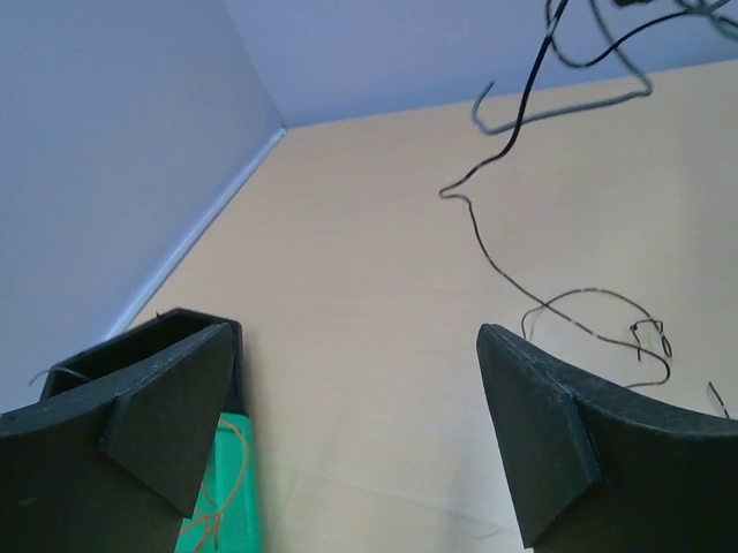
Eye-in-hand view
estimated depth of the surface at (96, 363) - 438 mm
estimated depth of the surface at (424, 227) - 526 mm
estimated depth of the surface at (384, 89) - 767 mm
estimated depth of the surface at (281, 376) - 439 mm
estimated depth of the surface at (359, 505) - 327 mm
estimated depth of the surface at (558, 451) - 87 mm
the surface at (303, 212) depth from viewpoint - 639 mm
